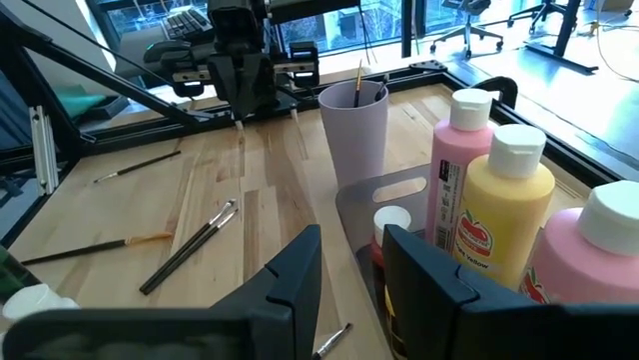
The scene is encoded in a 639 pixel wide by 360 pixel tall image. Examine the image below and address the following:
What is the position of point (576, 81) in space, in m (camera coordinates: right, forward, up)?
(1.853, 2.369, 0.724)

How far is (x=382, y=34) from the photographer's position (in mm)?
3438

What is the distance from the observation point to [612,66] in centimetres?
243.0

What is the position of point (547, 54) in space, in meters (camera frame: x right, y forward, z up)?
(1.942, 2.808, 1.094)

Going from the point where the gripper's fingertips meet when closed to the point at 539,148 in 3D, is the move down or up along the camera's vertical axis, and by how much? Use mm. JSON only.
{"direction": "up", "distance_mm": 36}

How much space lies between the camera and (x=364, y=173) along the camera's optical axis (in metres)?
0.389

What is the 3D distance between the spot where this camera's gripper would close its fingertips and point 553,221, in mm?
121

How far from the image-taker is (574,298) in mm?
153

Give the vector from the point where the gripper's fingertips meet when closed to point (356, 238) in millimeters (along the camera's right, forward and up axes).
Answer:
(21, 219, -41)

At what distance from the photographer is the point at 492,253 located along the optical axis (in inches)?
8.35

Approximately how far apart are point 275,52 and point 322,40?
3397mm

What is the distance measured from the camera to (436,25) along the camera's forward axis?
342.0 centimetres

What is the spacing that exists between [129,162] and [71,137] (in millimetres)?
123

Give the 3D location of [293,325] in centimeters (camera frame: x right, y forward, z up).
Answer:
(-0.6, 5.6, -2.5)

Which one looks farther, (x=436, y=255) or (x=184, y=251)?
(x=184, y=251)

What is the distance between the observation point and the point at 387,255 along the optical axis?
0.095m

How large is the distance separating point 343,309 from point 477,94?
0.211m

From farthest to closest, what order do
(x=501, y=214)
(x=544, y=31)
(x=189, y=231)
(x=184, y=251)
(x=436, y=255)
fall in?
(x=544, y=31) → (x=189, y=231) → (x=184, y=251) → (x=501, y=214) → (x=436, y=255)

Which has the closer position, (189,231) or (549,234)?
(549,234)

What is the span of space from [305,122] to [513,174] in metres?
0.450

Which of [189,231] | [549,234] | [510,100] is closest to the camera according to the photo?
[549,234]

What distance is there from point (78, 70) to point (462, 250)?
2.062 feet

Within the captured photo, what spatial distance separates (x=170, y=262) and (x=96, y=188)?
0.848 ft

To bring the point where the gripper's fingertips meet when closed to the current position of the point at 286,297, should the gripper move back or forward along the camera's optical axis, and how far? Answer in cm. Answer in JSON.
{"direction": "back", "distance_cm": 5.0}

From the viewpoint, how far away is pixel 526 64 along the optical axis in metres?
2.738

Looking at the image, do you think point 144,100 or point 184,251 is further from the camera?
point 144,100

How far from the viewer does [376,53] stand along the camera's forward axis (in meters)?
3.310
